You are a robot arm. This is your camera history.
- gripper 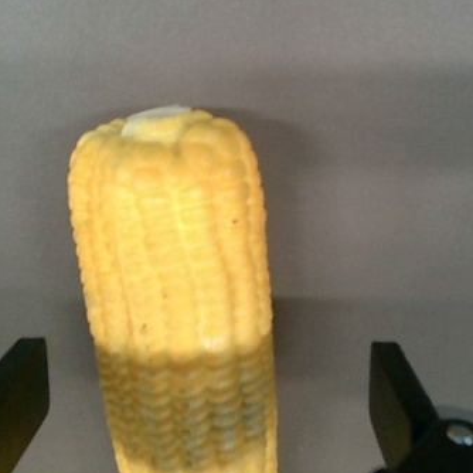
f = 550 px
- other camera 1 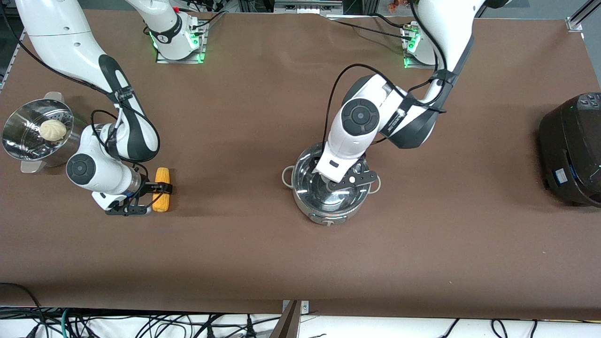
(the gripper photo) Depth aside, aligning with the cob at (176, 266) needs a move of 0.3 inches left and 1.5 inches up.
